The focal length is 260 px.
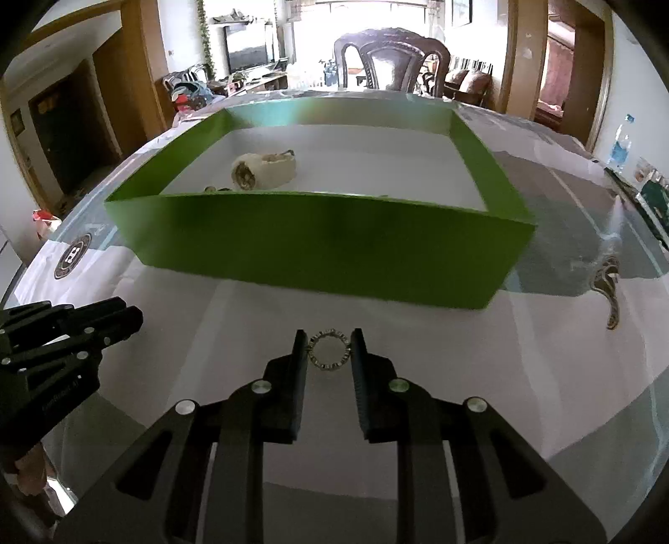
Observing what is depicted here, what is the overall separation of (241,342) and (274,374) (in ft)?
0.237

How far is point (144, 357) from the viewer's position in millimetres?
134

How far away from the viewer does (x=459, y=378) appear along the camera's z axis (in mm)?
121

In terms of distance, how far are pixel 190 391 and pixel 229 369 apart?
29mm

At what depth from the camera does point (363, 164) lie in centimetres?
26.0

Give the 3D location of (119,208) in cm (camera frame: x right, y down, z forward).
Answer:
(-15.2, -4.6, 13.5)

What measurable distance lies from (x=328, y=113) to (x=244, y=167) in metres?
0.117

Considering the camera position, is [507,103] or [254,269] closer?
[254,269]

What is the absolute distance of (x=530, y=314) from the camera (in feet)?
0.465

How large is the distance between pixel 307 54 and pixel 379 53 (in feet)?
16.365

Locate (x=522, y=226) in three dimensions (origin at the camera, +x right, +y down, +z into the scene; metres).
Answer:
(0.082, -0.020, 0.087)

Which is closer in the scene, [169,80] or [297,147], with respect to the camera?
[297,147]

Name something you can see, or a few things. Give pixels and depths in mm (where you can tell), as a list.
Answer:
- water bottle (623, 142)
- dark chair (393, 58): 706 mm
- silver beaded ring (328, 349)

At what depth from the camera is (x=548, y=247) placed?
0.183 meters

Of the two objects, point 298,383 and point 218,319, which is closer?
point 298,383

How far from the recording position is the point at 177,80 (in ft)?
6.661

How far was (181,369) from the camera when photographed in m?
0.131

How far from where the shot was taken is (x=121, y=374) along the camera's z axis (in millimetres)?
124
